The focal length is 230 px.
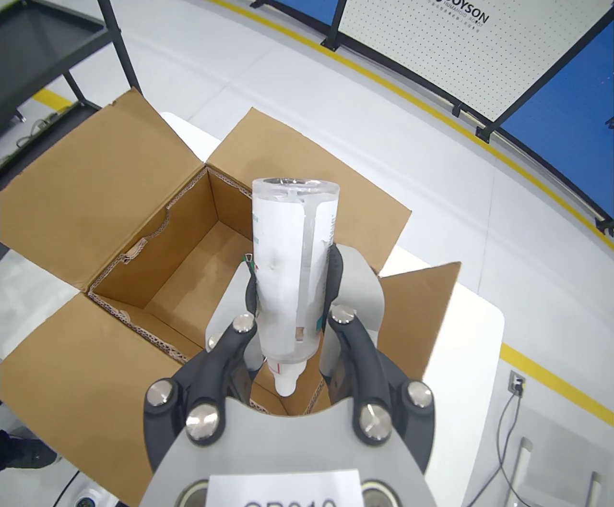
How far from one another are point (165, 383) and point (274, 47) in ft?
7.632

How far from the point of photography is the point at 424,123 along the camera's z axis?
1714mm

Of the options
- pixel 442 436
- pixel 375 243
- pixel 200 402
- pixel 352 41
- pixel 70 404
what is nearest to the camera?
pixel 200 402

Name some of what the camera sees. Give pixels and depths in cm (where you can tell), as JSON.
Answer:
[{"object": "cardboard box", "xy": [97, 202], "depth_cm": 25.9}, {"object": "white table", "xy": [480, 331], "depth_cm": 52.0}, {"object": "clear bottle", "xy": [285, 231]}]

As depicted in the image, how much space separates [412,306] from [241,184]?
0.275 metres

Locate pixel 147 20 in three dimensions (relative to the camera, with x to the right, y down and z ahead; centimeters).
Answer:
(-115.5, -180.0, 156.4)

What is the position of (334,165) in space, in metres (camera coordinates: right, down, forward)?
(0.053, -0.135, 0.349)

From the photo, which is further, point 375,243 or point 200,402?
point 375,243

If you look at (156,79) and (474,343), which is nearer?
(474,343)

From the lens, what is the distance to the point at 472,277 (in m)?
1.352

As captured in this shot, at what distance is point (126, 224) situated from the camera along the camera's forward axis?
0.912 ft

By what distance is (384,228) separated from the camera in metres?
0.344

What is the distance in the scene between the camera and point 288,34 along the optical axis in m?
1.790

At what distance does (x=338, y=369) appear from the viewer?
85 millimetres

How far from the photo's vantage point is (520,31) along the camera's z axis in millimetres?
1217

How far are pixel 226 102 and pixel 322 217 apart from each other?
1.695 meters

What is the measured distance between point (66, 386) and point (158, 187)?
0.234 m

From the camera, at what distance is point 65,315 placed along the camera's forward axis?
23.6cm
